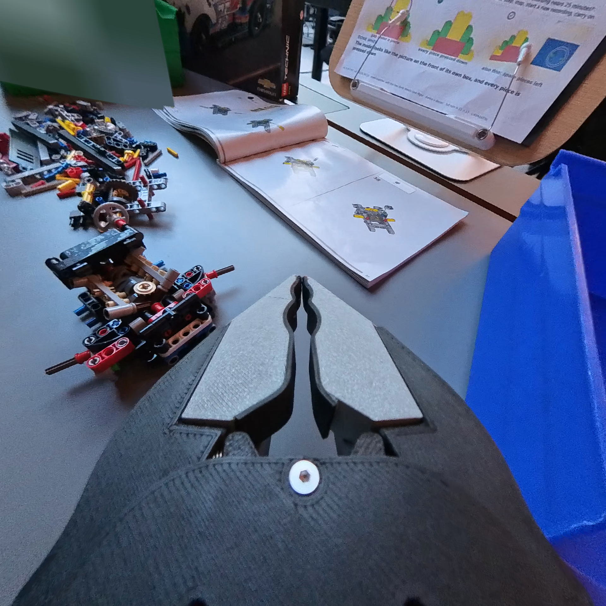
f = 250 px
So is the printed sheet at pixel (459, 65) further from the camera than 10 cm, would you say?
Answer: Yes
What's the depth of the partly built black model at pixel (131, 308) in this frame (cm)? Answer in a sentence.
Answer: I'd say 16.0 cm.
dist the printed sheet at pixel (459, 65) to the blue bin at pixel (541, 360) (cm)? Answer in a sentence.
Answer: My estimate is 38.3 cm.
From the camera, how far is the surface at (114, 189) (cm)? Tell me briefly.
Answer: Looks like 25.1 cm.
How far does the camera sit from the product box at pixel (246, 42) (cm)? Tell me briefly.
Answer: Approximately 47.0 cm.
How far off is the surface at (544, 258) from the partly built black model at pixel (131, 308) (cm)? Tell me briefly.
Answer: ~25.9 cm
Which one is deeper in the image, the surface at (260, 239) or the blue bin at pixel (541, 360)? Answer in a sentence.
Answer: It would be the surface at (260, 239).
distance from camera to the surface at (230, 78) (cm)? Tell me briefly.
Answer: Looks like 52.9 cm.
